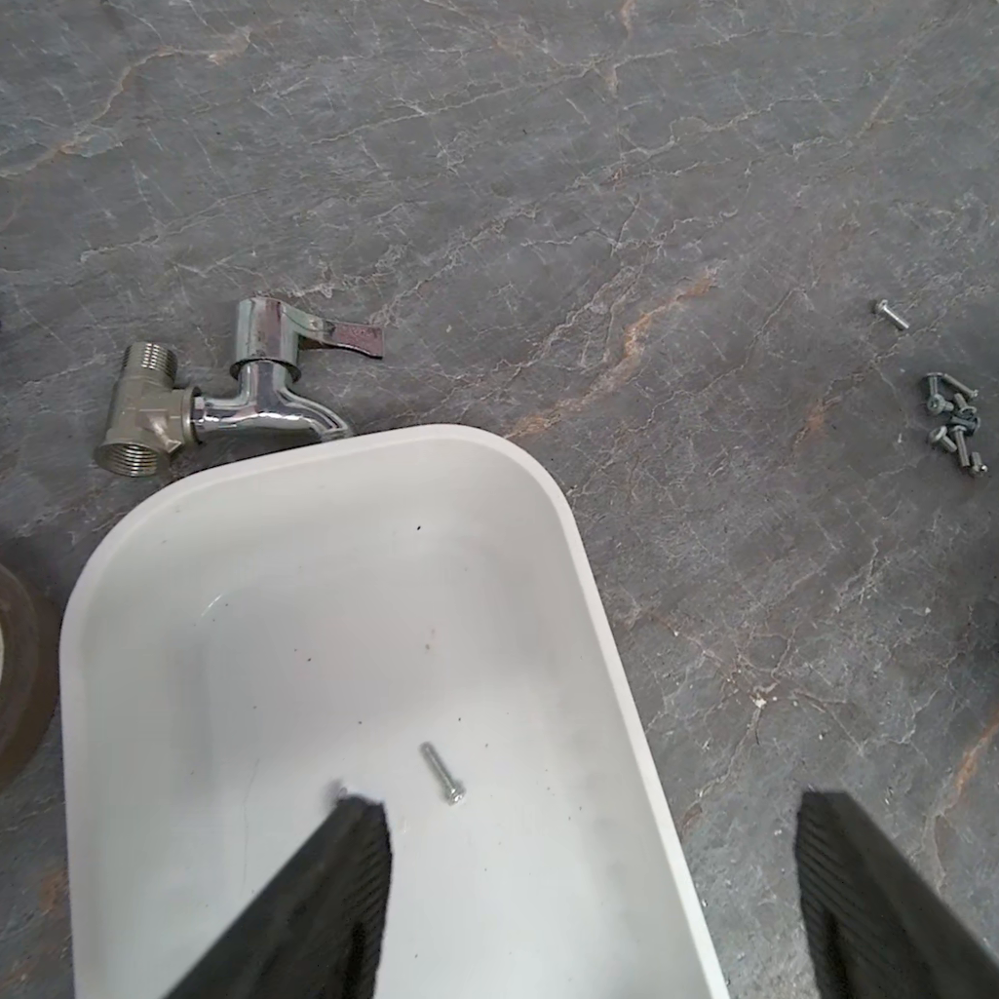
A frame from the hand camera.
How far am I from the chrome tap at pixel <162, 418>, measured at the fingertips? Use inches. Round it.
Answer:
The chrome tap at pixel <162, 418> sits 10 inches from the gripper's fingertips.
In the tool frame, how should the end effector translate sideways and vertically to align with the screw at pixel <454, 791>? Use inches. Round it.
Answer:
The in-plane displacement from the gripper axis to the screw at pixel <454, 791> amounts to 2 inches to the left and 5 inches down.
